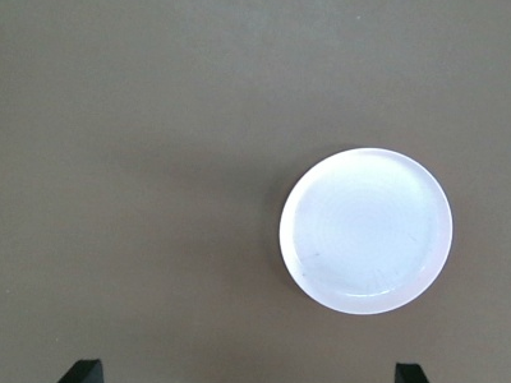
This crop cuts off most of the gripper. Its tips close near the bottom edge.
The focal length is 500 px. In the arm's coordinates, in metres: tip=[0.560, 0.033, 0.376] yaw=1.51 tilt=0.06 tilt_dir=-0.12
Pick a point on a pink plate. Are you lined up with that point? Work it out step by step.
Pink plate: at (367, 232)
Where the gripper would land: (274, 187)
Gap right in the picture ≈ 0.100 m
Gap up in the picture ≈ -0.050 m
Picture right, in the arm's axes = (cos(yaw), sin(yaw)) = (cos(1.51), sin(1.51)) = (0.061, 0.998)
Picture up, in the arm's axes = (-sin(yaw), cos(yaw)) = (-0.998, 0.061)
Move = gap right × picture right + gap up × picture up = 0.100 × (0.061, 0.998) + (-0.050) × (-0.998, 0.061) = (0.056, 0.097) m
Goal = tip + move = (0.560, 0.033) + (0.056, 0.097) = (0.616, 0.130) m
Distance to move = √(0.056² + 0.097²) = 0.112 m
Lined up (within 0.02 m)? 0.112 ≥ 0.02, so no
